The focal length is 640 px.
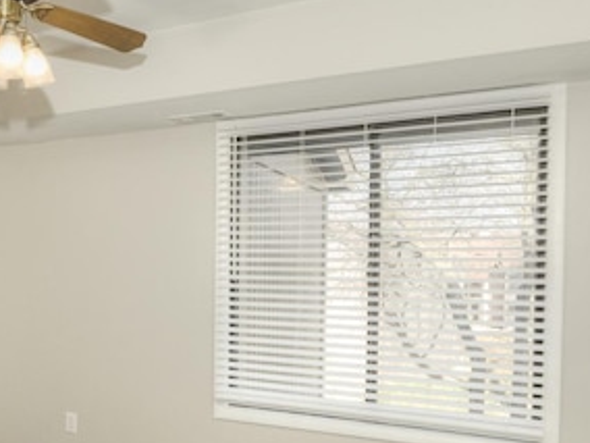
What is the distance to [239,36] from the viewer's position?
2.97m

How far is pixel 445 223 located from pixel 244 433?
148 centimetres

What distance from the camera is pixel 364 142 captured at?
11.1 feet

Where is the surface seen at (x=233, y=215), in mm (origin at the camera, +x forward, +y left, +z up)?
(3539, 347, 31)

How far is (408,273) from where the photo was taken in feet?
10.5

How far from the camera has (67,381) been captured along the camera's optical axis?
147 inches

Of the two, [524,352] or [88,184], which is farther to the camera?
[88,184]

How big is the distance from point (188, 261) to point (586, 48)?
201 cm

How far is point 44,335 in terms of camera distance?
381cm

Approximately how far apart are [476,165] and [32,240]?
2.57 metres

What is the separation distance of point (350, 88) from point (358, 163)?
47 cm

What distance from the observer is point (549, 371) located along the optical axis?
3.01 m

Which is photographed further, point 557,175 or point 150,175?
point 150,175

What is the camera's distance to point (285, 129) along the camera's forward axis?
346cm

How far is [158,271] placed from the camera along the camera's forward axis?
360cm

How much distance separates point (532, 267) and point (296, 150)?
4.03 feet

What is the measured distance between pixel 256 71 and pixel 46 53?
117 cm

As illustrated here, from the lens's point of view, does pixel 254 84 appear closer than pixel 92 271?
Yes

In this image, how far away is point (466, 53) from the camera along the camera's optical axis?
268 cm

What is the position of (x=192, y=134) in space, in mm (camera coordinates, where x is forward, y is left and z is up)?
(3595, 584, 482)

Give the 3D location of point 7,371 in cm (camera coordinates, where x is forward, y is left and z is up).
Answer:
(390, 189, -98)
